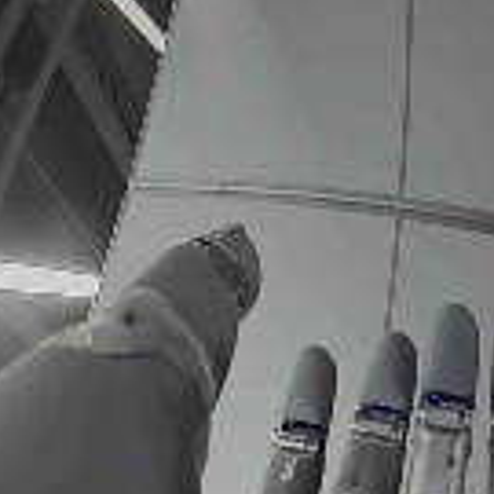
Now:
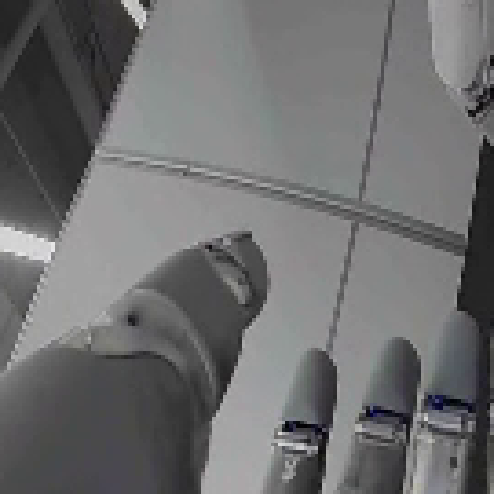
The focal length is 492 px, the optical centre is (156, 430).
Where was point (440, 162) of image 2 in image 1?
[480, 147]
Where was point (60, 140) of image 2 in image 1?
[92, 175]
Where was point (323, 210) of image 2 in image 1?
[363, 210]
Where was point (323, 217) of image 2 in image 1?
[364, 218]
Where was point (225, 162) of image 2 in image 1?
[261, 177]
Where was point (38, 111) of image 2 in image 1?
[67, 148]
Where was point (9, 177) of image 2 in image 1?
[45, 219]
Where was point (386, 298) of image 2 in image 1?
[437, 292]
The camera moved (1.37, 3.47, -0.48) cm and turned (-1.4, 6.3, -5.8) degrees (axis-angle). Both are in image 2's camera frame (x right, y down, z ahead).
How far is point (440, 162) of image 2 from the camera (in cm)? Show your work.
In image 1: (480, 147)
Lens distortion: too large to triangulate
Depth ≈ 120.8 cm
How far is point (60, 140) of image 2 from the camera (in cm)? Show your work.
In image 1: (92, 175)
Lens distortion: too large to triangulate
Depth ≈ 332.5 cm
